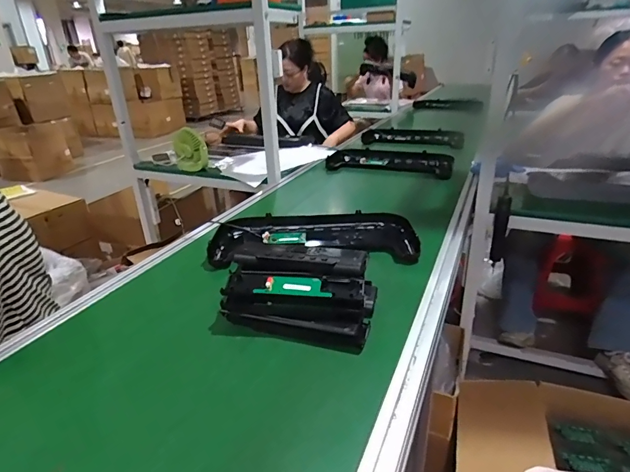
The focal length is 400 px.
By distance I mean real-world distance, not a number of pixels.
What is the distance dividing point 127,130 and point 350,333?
158.2 cm

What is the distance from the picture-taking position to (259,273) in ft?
2.499

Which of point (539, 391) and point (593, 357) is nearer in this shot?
point (539, 391)

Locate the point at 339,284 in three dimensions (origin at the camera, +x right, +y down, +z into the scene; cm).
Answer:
(4.5, 8.7, 72.3)

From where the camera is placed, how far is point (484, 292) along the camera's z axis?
2177 millimetres

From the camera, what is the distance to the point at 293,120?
2.195 meters

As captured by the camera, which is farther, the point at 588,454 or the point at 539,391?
the point at 539,391

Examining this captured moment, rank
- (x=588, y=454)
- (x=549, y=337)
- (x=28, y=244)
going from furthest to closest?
(x=549, y=337) > (x=588, y=454) > (x=28, y=244)

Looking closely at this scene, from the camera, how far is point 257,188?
1.545 metres

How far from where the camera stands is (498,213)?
118.0 centimetres

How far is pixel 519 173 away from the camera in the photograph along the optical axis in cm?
143.2

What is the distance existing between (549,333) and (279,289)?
161.6cm

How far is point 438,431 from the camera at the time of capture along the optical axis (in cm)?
117.9

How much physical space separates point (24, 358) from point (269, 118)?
40.62 inches

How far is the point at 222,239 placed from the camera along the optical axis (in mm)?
1020

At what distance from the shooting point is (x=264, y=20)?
131.8 centimetres

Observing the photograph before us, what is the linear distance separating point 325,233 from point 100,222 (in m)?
1.818

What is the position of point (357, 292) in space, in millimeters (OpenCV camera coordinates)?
(75, 99, 705)

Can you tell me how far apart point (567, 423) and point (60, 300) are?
179.2cm

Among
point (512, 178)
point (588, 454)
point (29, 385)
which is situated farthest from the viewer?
point (512, 178)

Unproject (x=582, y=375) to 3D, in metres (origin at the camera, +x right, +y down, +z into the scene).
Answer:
(1.040, 0.543, 1.565)

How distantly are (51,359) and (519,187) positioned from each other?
1346mm

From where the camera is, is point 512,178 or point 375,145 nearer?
point 512,178
